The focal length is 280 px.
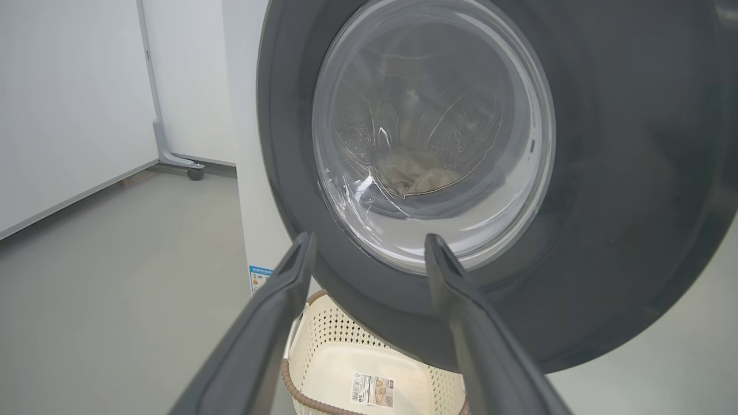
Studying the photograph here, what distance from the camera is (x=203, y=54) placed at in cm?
102.7

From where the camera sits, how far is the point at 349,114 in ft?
1.475

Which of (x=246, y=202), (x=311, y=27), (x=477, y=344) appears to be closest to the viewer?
(x=477, y=344)

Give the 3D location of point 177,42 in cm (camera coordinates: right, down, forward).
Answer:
(-71.9, -60.7, 102.3)

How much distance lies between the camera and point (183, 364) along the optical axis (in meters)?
0.544

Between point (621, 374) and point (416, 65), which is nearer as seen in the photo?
point (416, 65)

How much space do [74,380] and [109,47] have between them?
1043mm

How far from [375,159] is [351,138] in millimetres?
57

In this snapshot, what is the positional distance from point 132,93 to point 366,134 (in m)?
1.123

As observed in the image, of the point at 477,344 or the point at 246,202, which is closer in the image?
the point at 477,344

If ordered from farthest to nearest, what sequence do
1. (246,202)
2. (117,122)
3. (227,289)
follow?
(117,122) > (227,289) > (246,202)

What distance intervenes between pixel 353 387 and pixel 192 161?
1199mm

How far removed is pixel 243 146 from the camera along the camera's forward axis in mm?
473

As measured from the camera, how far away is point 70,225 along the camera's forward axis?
2.856ft

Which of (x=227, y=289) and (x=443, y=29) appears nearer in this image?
(x=443, y=29)

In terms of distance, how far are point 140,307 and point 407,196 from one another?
67.7 centimetres

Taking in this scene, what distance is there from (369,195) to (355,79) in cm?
19.5

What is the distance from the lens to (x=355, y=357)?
1.921 feet

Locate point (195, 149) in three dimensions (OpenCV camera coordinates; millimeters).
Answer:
(-761, -234, 1226)

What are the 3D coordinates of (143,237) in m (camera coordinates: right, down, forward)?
(-0.706, 0.112, 0.863)

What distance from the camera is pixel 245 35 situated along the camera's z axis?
15.26 inches

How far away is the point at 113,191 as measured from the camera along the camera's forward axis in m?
1.088

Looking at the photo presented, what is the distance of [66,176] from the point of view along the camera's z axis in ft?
2.918
